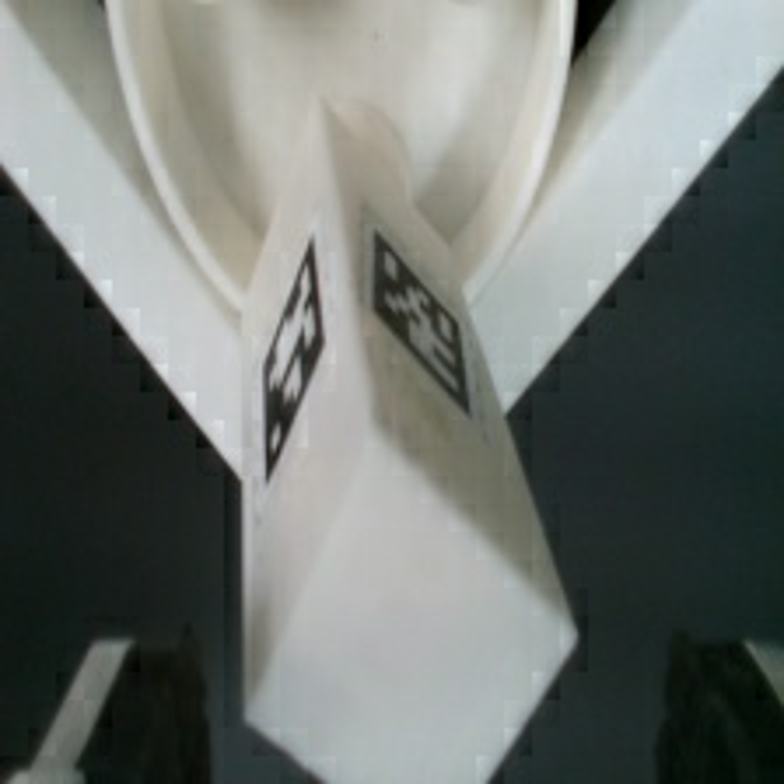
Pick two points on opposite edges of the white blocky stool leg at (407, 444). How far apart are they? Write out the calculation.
Real span ≈ 5.0 cm
Edges: (246, 444), (509, 444)
Apparent span = 509 - 246 = 263 px
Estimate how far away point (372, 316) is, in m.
0.085
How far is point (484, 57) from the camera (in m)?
0.141
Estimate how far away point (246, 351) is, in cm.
12.3
